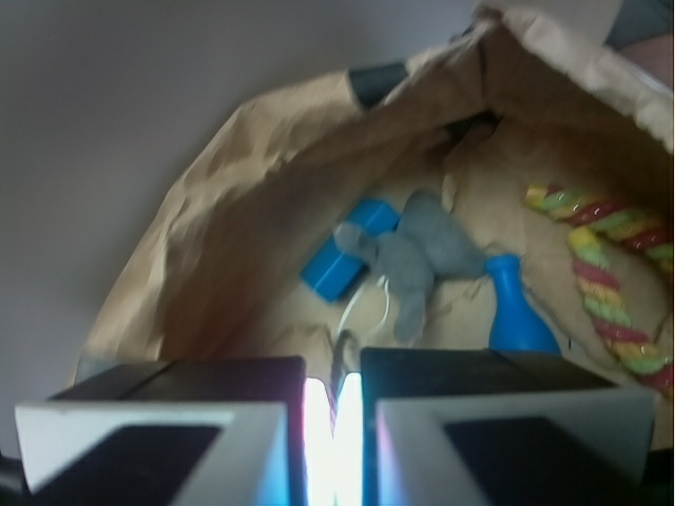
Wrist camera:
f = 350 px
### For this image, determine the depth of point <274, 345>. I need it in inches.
8.1 inches

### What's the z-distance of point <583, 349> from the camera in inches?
6.8 inches

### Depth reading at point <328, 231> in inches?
8.4 inches

